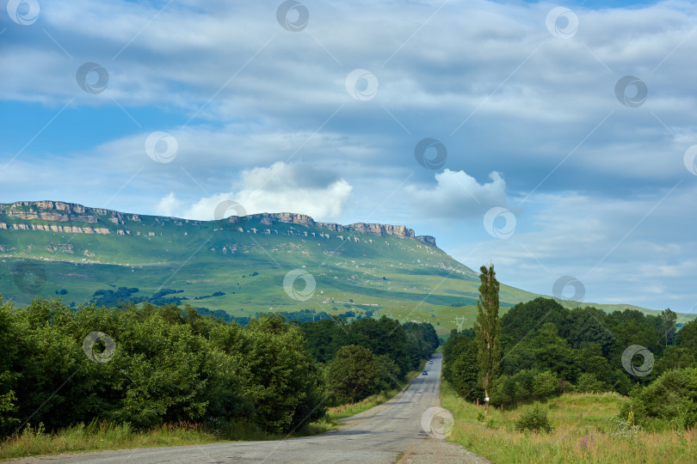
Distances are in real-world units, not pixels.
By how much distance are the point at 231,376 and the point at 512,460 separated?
2195 cm

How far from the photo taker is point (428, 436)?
145 ft

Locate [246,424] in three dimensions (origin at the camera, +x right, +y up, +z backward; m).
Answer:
(-7.53, -14.21, -38.94)

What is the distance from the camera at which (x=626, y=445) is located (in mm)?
18875

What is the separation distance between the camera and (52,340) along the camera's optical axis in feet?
83.8

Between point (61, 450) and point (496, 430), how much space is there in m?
25.6

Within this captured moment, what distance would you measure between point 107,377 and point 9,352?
657 centimetres

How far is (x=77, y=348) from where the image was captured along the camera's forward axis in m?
27.1

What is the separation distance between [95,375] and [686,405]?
111 feet

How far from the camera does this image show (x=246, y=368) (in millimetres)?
42312

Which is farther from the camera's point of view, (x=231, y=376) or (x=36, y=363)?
(x=231, y=376)

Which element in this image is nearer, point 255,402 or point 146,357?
point 146,357

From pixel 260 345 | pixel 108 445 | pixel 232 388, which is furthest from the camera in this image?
pixel 260 345

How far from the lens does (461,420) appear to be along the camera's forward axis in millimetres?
58938

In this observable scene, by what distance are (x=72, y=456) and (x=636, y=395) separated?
40.6 metres

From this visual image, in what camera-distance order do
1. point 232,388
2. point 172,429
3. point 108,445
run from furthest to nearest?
1. point 232,388
2. point 172,429
3. point 108,445

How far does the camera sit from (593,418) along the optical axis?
6925 centimetres

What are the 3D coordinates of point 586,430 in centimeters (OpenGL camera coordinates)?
(1319, -1100, -2922)

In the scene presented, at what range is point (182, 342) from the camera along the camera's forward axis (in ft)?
108

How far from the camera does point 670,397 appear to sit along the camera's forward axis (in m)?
34.8

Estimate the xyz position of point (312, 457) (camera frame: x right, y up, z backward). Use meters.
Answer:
(-1.33, -8.43, -19.67)

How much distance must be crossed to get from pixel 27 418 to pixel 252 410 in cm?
1832

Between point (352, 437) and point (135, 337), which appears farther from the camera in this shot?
point (352, 437)
